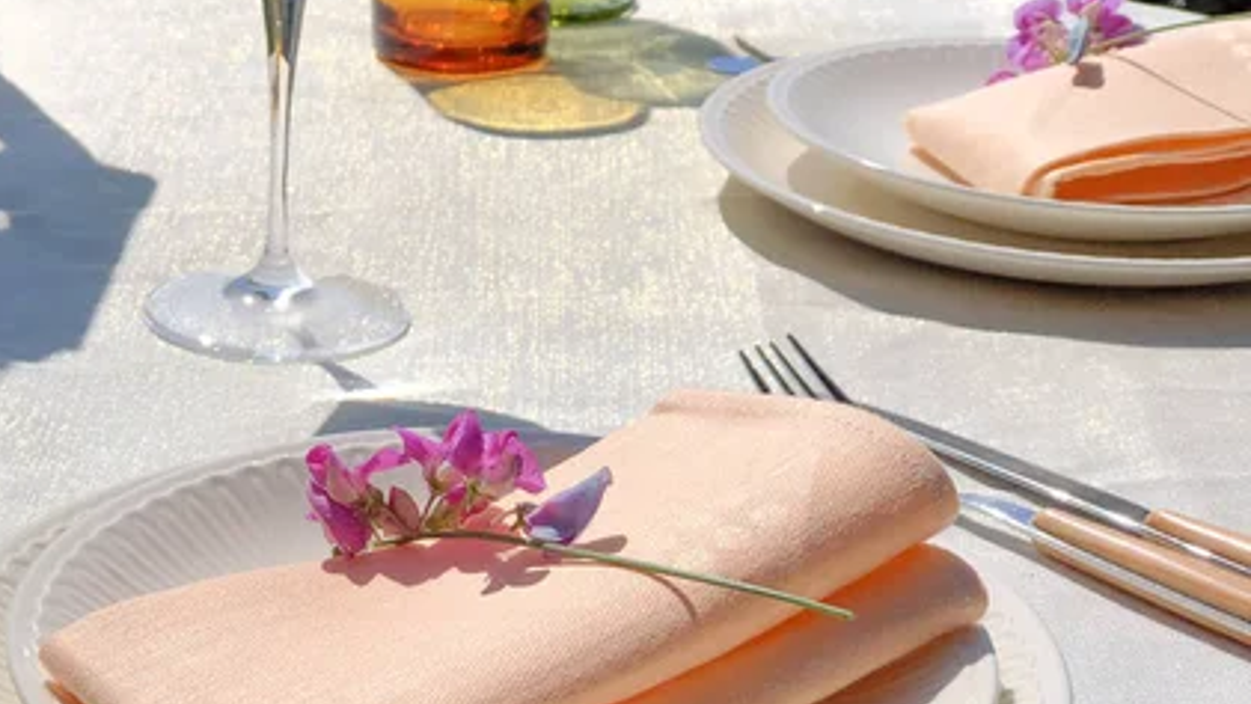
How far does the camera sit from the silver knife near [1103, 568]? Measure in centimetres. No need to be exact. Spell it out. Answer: Ninety-six centimetres.
